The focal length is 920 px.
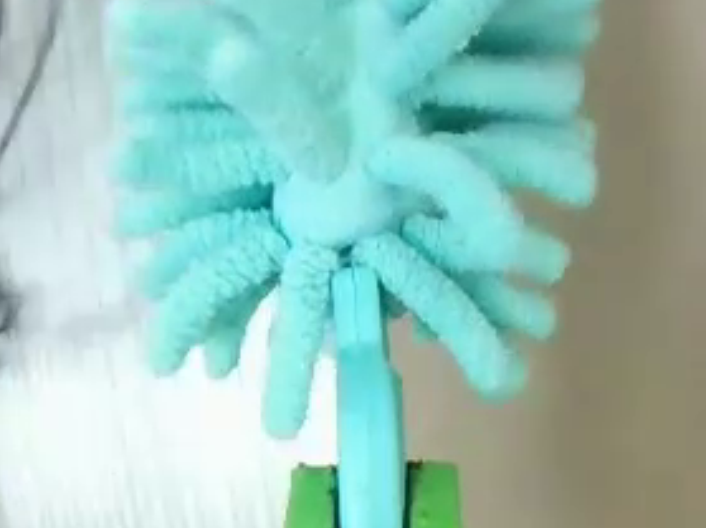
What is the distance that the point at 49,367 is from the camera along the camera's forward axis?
2.242 ft

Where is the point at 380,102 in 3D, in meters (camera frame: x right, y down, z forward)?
(0.004, -0.021, 0.120)

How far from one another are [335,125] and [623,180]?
26.2 cm

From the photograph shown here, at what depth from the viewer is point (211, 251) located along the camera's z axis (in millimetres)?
128

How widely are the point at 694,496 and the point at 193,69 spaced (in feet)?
0.99

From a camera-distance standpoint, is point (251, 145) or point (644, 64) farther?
point (644, 64)

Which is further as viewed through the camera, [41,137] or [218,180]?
[41,137]

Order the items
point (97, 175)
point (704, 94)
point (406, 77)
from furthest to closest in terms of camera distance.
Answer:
point (97, 175) > point (704, 94) > point (406, 77)

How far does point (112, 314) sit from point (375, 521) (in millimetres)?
557

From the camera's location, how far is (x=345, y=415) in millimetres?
124

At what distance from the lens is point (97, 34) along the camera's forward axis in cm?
65.8

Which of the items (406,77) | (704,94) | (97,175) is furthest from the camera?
(97,175)

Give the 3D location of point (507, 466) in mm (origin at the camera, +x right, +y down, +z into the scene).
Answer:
(66, 87, 385)

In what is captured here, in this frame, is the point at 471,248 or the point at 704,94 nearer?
the point at 471,248

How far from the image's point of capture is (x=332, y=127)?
0.390 feet

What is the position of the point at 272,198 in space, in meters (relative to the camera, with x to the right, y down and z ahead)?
(-0.011, -0.009, 0.128)

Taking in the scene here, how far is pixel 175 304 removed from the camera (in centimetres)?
12.7

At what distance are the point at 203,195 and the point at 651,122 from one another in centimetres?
26.7

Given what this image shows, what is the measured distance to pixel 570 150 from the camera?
13.5cm

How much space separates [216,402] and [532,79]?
518 mm

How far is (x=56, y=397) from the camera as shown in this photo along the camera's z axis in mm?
682

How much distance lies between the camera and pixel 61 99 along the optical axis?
66.1cm

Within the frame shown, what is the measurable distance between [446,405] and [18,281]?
0.43m
